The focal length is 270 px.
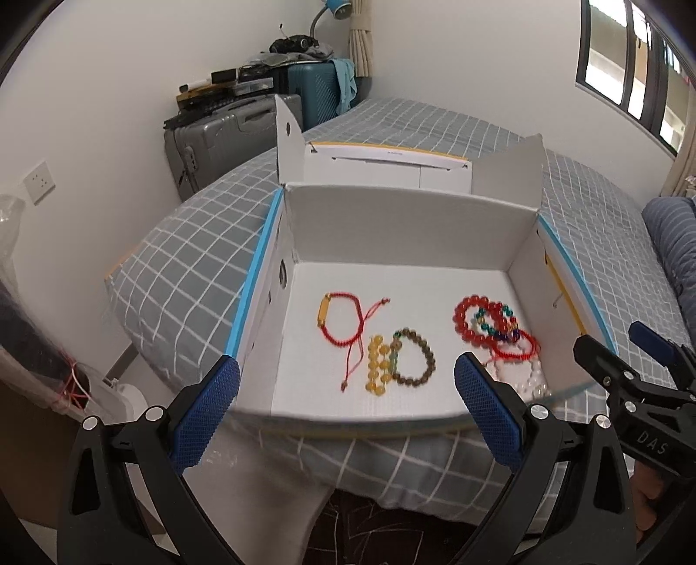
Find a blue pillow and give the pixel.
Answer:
(674,244)

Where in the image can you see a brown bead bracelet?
(416, 359)

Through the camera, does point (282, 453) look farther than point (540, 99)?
No

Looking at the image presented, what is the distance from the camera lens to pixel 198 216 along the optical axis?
16.27 inches

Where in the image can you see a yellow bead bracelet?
[377,363]

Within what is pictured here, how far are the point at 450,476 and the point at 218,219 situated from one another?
19.10 inches

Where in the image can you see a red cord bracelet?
[344, 320]

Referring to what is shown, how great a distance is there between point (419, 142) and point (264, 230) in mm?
771

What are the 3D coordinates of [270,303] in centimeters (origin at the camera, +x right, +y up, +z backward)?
(-7.0, -1.6, -23.9)

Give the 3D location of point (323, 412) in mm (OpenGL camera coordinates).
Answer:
(-22, -121, -235)

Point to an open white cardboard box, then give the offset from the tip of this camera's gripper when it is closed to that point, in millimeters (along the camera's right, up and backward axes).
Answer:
[405, 226], offset (71, 106, -180)

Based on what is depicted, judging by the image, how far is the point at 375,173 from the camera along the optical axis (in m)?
0.476

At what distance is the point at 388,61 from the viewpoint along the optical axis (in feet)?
3.046

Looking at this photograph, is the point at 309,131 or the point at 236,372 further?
the point at 309,131

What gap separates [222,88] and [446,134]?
806mm

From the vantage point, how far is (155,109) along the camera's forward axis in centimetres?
52.9

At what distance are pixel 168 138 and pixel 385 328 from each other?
0.821 meters

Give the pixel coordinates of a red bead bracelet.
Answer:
(472, 320)

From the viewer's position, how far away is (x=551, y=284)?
257 millimetres

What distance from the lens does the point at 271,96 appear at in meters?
0.727

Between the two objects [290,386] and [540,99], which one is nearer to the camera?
[290,386]

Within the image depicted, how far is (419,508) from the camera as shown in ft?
0.638

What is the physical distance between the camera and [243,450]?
0.656 meters
